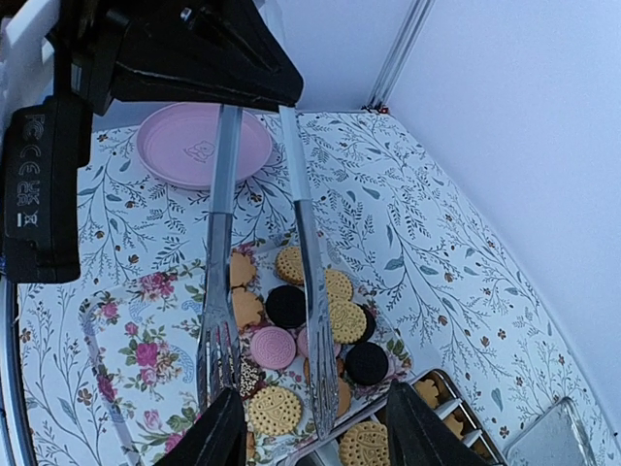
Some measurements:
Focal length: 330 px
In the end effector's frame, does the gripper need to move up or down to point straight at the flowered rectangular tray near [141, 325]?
down
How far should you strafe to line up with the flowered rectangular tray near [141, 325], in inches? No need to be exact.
left by 7 in
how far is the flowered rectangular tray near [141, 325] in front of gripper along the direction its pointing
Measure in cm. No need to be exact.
~16 cm
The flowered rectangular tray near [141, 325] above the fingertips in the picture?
yes
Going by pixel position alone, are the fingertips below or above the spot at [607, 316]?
below
